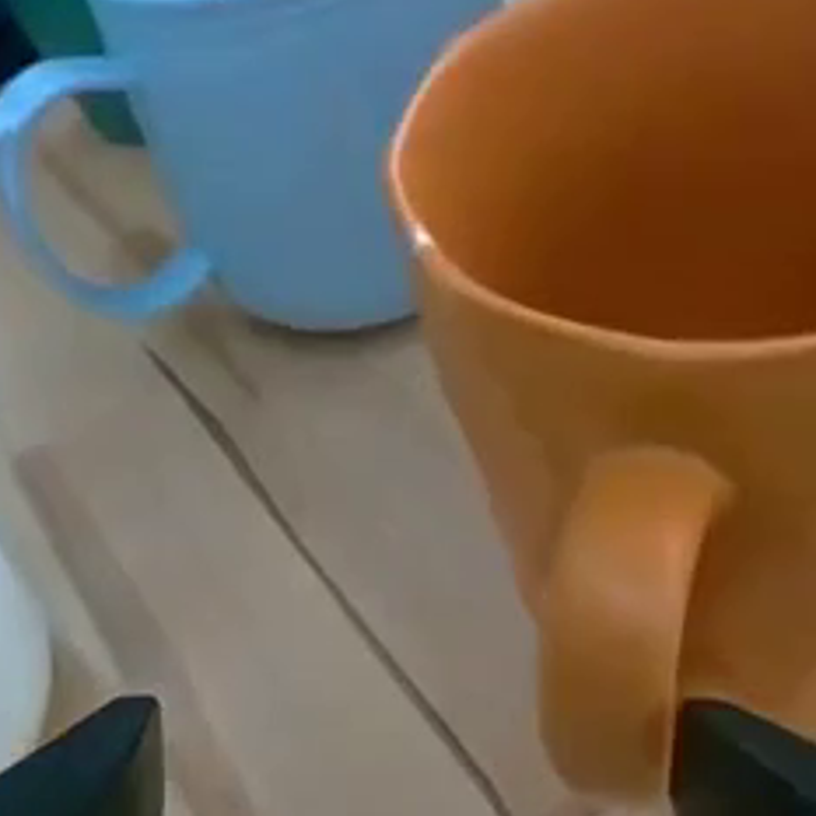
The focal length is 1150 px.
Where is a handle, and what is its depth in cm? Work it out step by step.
Location: (653, 499)
Opposite edges: (580, 790), (659, 449)
Apparent size = √((659 − 580)² + (790 − 449)²) = 350 px
Actual size ≈ 3.7 cm
Depth = focal length × actual size ÷ apparent size = 1150 × 3.7 ÷ 350 = 12.2 cm
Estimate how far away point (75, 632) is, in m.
0.239
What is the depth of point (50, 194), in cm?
35.3
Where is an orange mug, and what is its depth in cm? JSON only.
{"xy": [786, 169], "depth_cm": 17.4}
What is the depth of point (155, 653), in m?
0.230
